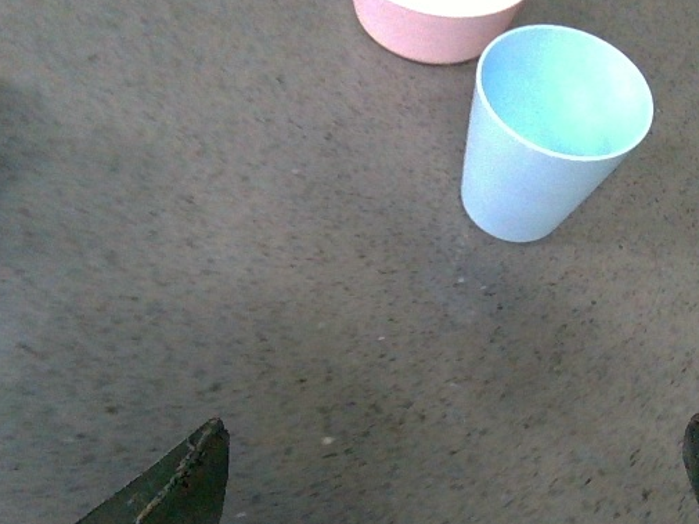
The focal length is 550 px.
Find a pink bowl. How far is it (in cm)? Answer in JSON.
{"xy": [431, 17], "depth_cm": 30.3}
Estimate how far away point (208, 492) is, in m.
0.089
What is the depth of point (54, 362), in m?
0.235
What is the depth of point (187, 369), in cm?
24.3
